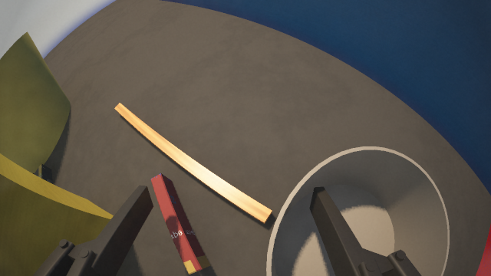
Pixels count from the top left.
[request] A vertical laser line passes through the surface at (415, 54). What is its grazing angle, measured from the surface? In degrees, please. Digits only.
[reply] 0
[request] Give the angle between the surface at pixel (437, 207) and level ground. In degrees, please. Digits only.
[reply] 89
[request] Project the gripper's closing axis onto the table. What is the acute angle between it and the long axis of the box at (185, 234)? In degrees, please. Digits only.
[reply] 61
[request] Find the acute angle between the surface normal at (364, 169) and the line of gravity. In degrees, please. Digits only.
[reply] 88
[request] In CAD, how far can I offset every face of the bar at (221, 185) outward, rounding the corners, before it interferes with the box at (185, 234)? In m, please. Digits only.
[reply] 0.015
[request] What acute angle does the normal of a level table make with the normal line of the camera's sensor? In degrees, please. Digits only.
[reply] 31
